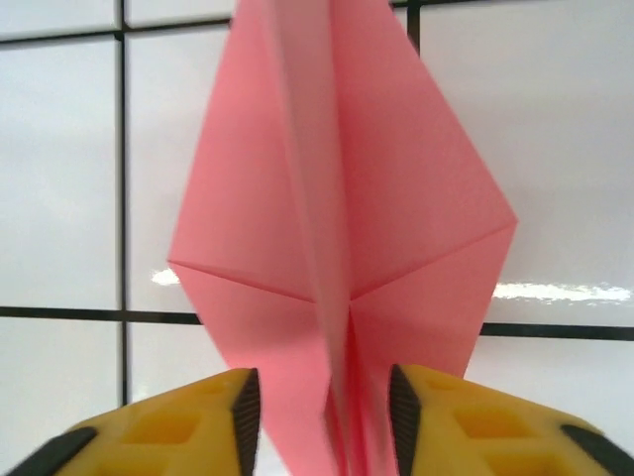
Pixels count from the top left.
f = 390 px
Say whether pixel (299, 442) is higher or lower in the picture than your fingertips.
lower

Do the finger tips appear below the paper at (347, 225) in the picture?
yes

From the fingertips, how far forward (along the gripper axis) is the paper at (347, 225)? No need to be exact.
4 centimeters

